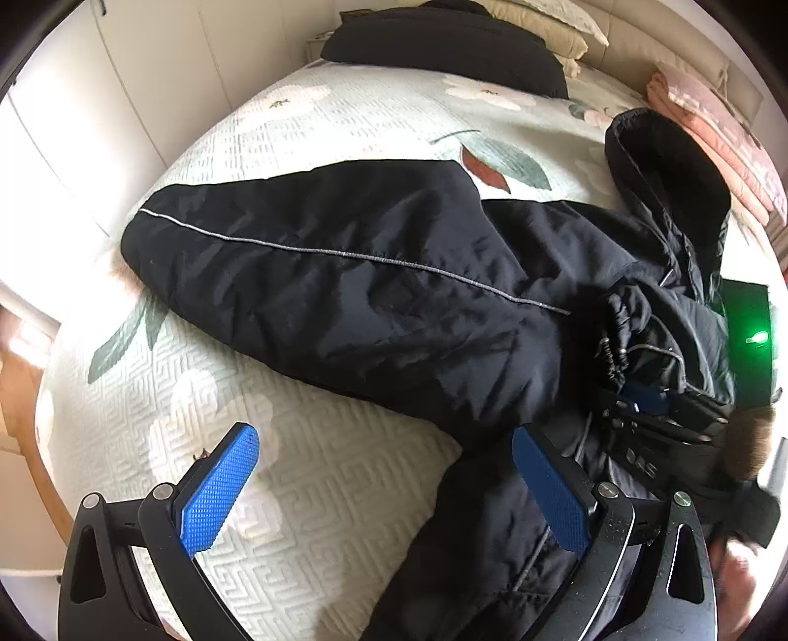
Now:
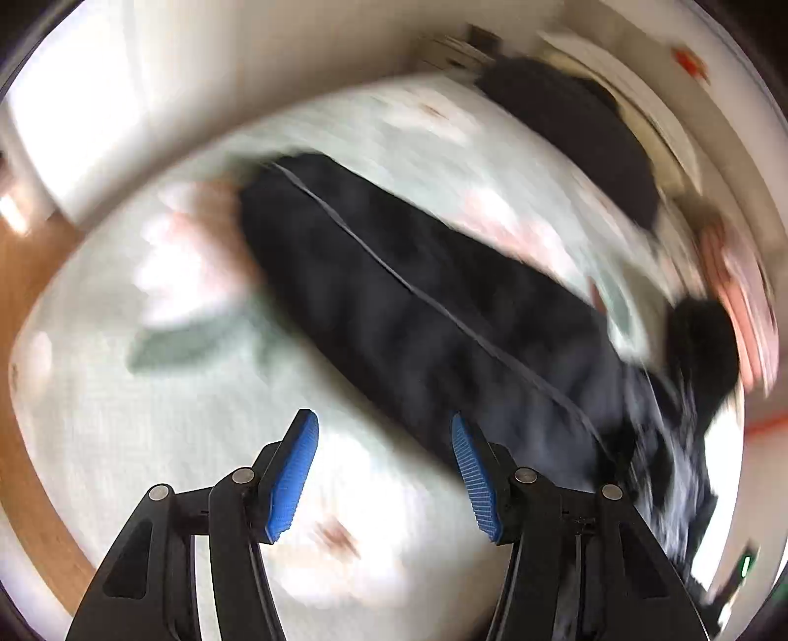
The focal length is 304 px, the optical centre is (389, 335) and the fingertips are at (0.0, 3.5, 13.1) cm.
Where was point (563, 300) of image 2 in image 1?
[375, 172]
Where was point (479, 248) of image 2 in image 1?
[289, 178]
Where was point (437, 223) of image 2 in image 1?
[255, 184]
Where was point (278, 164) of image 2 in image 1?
[142, 208]
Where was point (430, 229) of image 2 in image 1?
[252, 190]
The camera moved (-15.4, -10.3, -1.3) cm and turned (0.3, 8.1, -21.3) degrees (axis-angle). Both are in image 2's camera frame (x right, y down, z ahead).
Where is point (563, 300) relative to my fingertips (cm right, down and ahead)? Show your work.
Same point in image 1: (375, 172)
Lens distortion: too large to triangulate
Estimated depth ≈ 25.1 cm
Right of the camera ≈ 16.3 cm
Down from the camera ≈ -3.4 cm
Offset = (right, down, depth) − fingertips = (16.3, -3.4, 25.1) − (0.0, 3.5, 13.1) = (16.3, -6.9, 12.0) cm
Is that point where the fingertips would close? no
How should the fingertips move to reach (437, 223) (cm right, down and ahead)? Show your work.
Same point in image 1: (255, 184)
Lens distortion: too large to triangulate
Estimated depth ≈ 26.6 cm
Right of the camera ≈ 4.4 cm
Down from the camera ≈ -10.4 cm
Offset = (right, down, depth) − fingertips = (4.4, -10.4, 26.6) − (0.0, 3.5, 13.1) = (4.4, -13.9, 13.5) cm
Is that point where the fingertips would close? no
